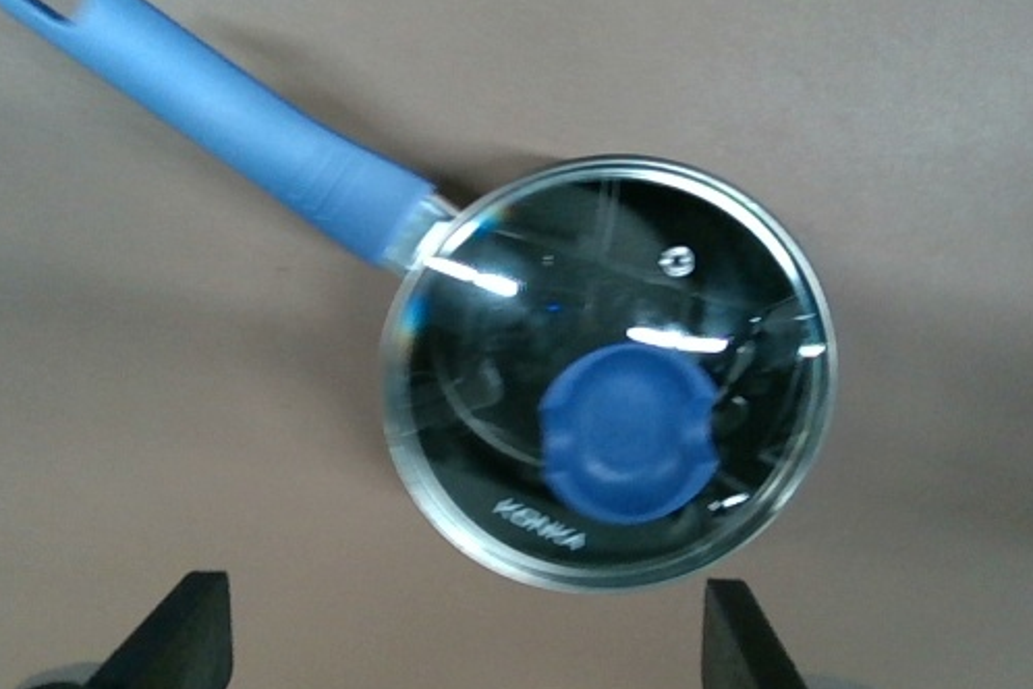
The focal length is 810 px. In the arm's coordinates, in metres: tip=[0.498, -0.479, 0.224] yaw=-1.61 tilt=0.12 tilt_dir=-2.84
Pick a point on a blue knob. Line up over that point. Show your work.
Blue knob: at (625, 416)
Going straight down, the gripper lands at: (477, 354)
Error right in the image ≈ 0.048 m
Error up in the image ≈ 0.012 m, ignoring height (the point only appears below the landing spot because of the viewpoint)
Image right, in the arm's axes = (cos(yaw), sin(yaw)) = (cos(-1.61), sin(-1.61)) = (-0.039, -0.999)
Image up, in the arm's axes = (-sin(yaw), cos(yaw)) = (0.999, -0.039)
Move = error right · image right + error up · image up = 0.048 · (-0.039, -0.999) + 0.012 · (0.999, -0.039) = (0.010, -0.048) m
Target = tip + move = (0.498, -0.479) + (0.010, -0.048) = (0.508, -0.527) m
Length of the move = √(0.010² + (-0.048)²) = 0.049 m
Lined up to begin with (within 0.02 m)? 0.049 ≥ 0.02, so no
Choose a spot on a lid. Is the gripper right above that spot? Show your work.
Lid: at (662, 368)
Going straight down, the gripper lands at: (477, 354)
Error right in the image ≈ 0.060 m
Error up in the image ≈ 0.027 m
Image right, in the arm's axes = (cos(yaw), sin(yaw)) = (cos(-1.61), sin(-1.61)) = (-0.039, -0.999)
Image up, in the arm's axes = (-sin(yaw), cos(yaw)) = (0.999, -0.039)
Move = error right · image right + error up · image up = 0.060 · (-0.039, -0.999) + 0.027 · (0.999, -0.039) = (0.025, -0.061) m
Target = tip + move = (0.498, -0.479) + (0.025, -0.061) = (0.523, -0.540) m
Length of the move = √(0.025² + (-0.061)²) = 0.066 m
Lined up (within 0.02 m)? 0.066 ≥ 0.02, so no
